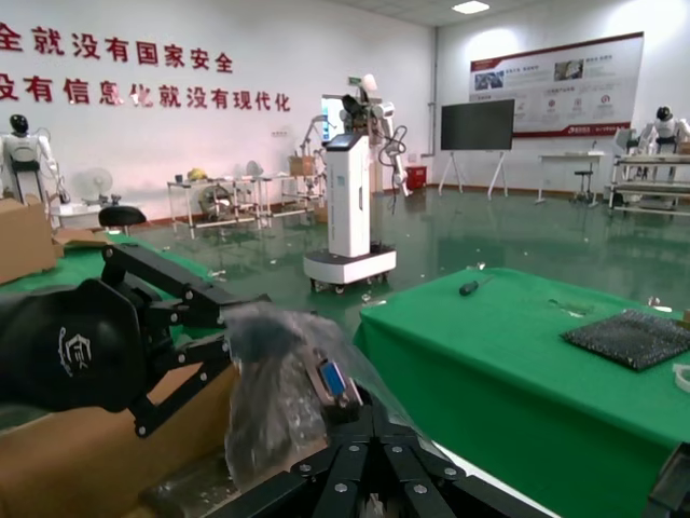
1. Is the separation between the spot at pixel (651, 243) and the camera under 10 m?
Yes.
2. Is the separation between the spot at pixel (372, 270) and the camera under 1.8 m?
No.
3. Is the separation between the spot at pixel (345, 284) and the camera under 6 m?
Yes.
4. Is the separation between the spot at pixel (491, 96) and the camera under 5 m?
No.
